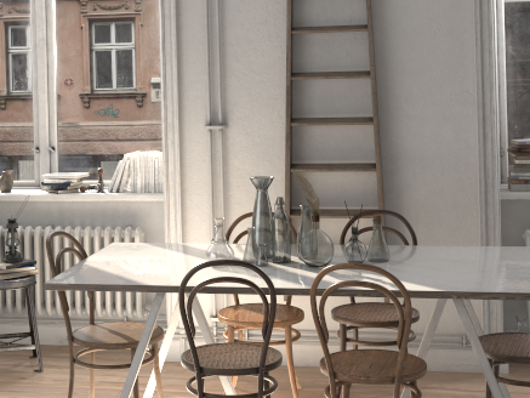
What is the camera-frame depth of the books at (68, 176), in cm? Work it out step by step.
Opposite edges: (41, 177), (89, 176)
True span parallel to the image plane: about 29.7 cm
Apparent span = sqrt((89 - 41)^2 + (177 - 176)^2) = 48 px
Focal length: about 1080 px
Distance from the camera = focal length * true span / apparent span = 1080 * 29.7 / 48 = 668.2 cm
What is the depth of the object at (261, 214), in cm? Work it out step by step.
Opposite edges: (265, 175), (259, 264)
True span parallel to the image plane: about 42.7 cm
Apparent span = sqrt((265 - 259)^2 + (264 - 175)^2) = 89 px
Distance from the camera = focal length * true span / apparent span = 1080 * 42.7 / 89 = 518.2 cm
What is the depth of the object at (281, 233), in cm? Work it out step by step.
Opposite edges: (282, 197), (282, 263)
True span parallel to the image plane: about 30.7 cm
Apparent span = 263 - 197 = 66 px
Distance from the camera = focal length * true span / apparent span = 1080 * 30.7 / 66 = 502.4 cm
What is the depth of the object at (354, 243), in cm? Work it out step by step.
Opposite edges: (352, 217), (361, 262)
True span parallel to the image plane: about 20.9 cm
Apparent span = sqrt((361 - 352)^2 + (262 - 217)^2) = 46 px
Distance from the camera = focal length * true span / apparent span = 1080 * 20.9 / 46 = 490.7 cm
